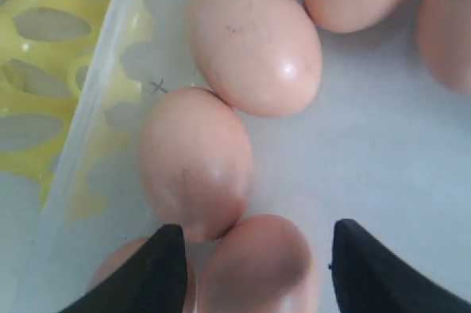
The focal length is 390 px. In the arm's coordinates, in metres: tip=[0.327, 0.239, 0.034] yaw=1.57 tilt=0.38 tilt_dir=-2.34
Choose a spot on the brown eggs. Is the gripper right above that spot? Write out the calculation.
Brown eggs: pixel (257, 284)
Spot straight below the gripper: (268, 236)
Offset right in the picture ≈ -0.001 m
Offset up in the picture ≈ -0.013 m
Picture right, in the arm's axes = (cos(yaw), sin(yaw)) = (cos(1.57), sin(1.57)) = (0.001, 1.000)
Picture up, in the arm's axes = (-sin(yaw), cos(yaw)) = (-1.000, 0.001)
Move = offset right × picture right + offset up × picture up = -0.001 × (0.001, 1.000) + (-0.013) × (-1.000, 0.001) = (0.013, -0.001) m
New position = tip + move = (0.327, 0.239) + (0.013, -0.001) = (0.340, 0.238) m
Length of the move = √(0.013² + (-0.001)²) = 0.013 m
Lined up (within 0.02 m)? 0.013 < 0.02, so yes
